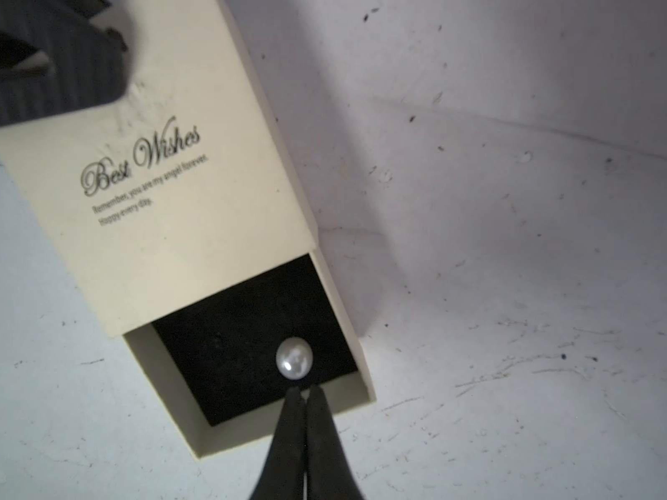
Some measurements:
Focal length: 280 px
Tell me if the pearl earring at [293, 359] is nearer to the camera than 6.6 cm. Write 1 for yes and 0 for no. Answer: 0
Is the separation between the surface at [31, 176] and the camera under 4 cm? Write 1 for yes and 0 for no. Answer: 0
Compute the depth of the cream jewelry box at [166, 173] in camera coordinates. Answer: 8.0 cm
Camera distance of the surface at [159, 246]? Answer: 8.5 cm
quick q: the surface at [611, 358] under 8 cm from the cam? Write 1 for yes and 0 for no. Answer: 0
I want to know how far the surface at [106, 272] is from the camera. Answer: 8.5 cm
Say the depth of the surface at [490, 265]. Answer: 12.9 cm
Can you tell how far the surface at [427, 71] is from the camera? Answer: 10.8 cm
